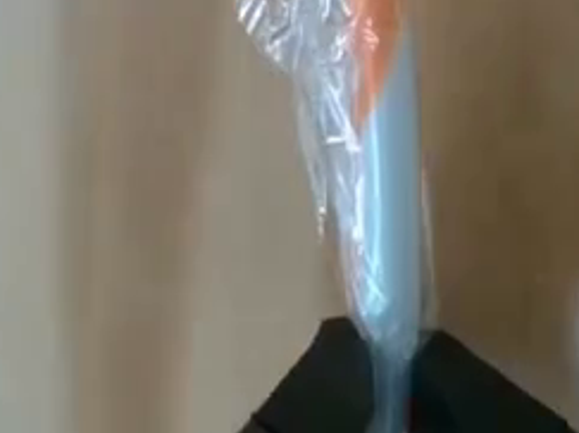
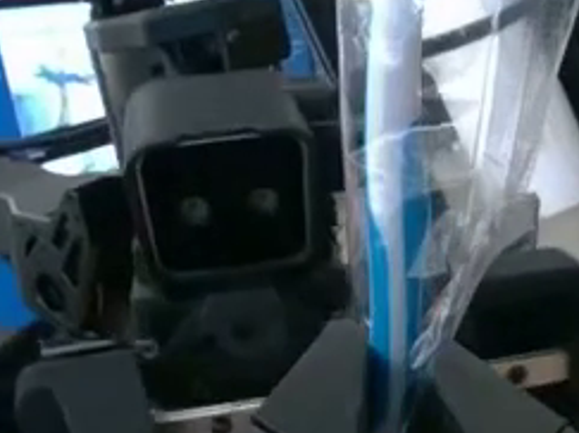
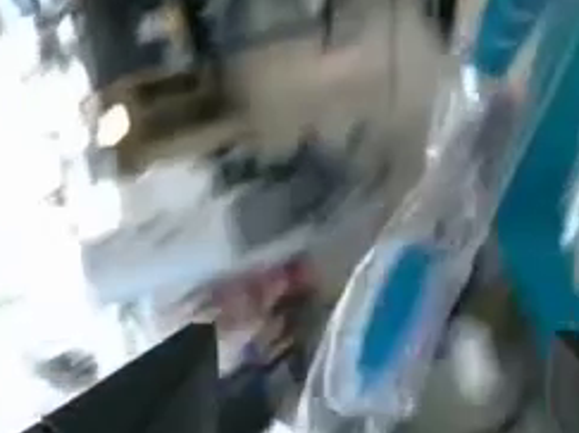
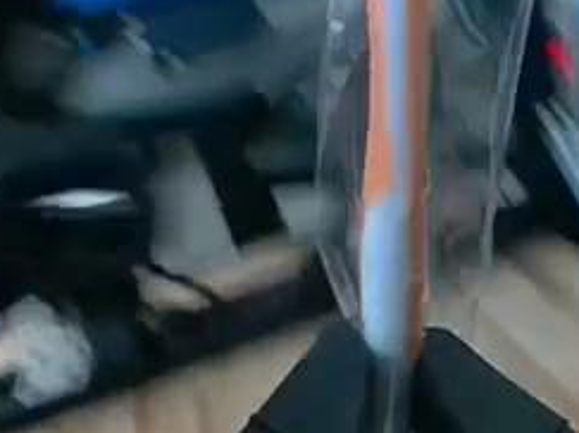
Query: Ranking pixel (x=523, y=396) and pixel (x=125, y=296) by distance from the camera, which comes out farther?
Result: pixel (x=125, y=296)
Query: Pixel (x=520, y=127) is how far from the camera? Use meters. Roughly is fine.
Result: 0.61 m
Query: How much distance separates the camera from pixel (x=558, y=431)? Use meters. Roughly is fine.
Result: 0.07 m
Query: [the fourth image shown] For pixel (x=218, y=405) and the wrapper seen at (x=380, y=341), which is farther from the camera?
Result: pixel (x=218, y=405)
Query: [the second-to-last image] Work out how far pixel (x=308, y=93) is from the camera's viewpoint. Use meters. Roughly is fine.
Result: 5.14 m
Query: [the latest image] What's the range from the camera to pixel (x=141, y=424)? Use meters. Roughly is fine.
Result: 0.55 m
